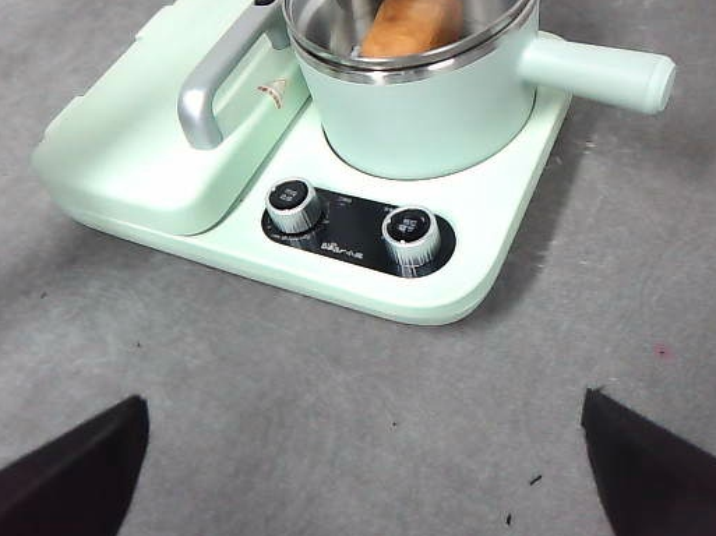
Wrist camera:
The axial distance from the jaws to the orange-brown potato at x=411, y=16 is 30.2 centimeters.
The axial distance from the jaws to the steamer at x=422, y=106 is 26.7 centimeters.
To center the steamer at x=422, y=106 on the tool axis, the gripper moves 3.4 centimeters to the right and 2.5 centimeters up.
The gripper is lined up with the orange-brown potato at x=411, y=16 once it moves 2.9 centimeters to the right and 7.3 centimeters up.
